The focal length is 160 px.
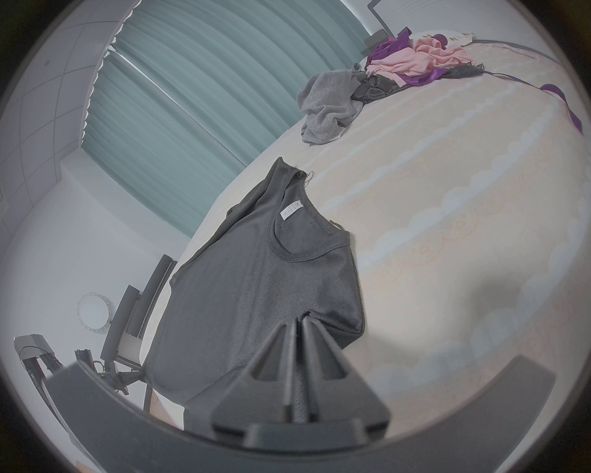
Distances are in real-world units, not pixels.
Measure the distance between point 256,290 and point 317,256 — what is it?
73 millimetres

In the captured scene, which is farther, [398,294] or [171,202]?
[171,202]

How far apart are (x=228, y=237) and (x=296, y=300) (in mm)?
266

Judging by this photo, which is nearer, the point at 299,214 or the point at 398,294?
the point at 398,294

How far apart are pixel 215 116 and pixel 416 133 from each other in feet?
5.609

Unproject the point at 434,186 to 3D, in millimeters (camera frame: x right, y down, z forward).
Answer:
(106, -38, 95)

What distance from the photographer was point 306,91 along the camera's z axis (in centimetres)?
30.0

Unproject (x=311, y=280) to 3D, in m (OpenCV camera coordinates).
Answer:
(0.013, 0.034, 0.122)

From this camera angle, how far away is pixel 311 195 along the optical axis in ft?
0.680

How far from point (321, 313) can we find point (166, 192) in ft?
8.214

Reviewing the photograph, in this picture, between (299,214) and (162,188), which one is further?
(162,188)

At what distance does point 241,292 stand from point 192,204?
223.6 centimetres

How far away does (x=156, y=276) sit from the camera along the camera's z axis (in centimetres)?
165.8

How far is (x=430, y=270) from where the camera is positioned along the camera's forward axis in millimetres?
72

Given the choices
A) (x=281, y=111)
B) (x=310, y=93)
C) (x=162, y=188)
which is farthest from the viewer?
(x=162, y=188)

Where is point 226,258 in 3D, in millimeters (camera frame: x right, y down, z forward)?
(-120, 38, 265)

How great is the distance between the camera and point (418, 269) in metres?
0.077

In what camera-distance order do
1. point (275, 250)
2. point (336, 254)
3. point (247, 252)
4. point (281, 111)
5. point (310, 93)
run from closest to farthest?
point (336, 254)
point (275, 250)
point (247, 252)
point (310, 93)
point (281, 111)

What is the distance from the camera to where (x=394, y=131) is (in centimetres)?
16.7

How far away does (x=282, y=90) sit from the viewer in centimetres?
106.5

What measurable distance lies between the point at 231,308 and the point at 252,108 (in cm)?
160.6

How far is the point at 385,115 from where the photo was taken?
207 millimetres

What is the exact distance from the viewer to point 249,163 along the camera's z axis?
1526mm
